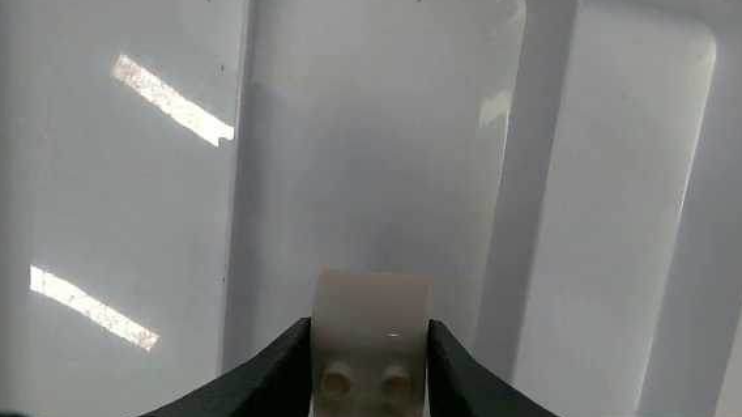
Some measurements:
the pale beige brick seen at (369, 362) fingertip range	1.8 cm.
